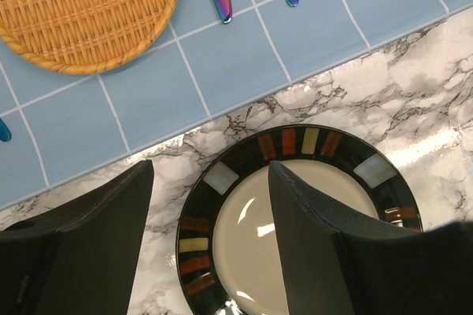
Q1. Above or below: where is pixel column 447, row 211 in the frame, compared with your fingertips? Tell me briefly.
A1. In the frame, pixel column 447, row 211 is below the fingertips.

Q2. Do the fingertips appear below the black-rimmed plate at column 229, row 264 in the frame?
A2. No.

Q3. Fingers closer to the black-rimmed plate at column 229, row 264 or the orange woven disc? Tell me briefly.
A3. The black-rimmed plate is nearest.

